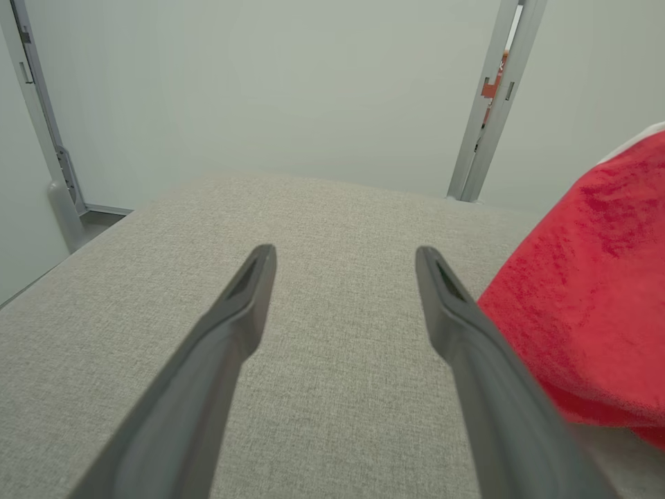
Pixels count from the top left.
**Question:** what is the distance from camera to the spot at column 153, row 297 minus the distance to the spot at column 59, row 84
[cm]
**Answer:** Around -48.9 centimeters, I think.

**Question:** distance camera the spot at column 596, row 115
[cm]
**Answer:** Around 64.8 centimeters.

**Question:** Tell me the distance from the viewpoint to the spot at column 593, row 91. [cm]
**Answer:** Looks like 62.7 centimeters.

